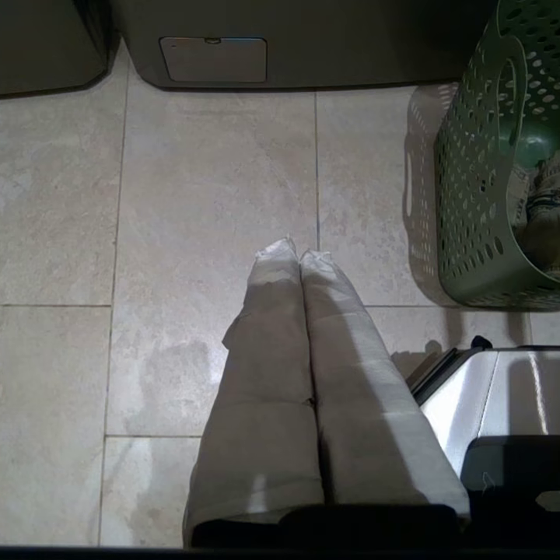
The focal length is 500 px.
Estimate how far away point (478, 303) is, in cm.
77.8
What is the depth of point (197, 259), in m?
0.865
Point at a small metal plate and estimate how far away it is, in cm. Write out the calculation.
Location: (204, 59)
Endpoints: (164, 59), (266, 59)
Apparent span = 266 − 164 = 102 px
Physical span ≈ 16.7 cm
Distance = focal length × physical span / apparent span = 500 × 16.7 / 102 = 81.9 cm
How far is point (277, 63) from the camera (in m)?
0.823
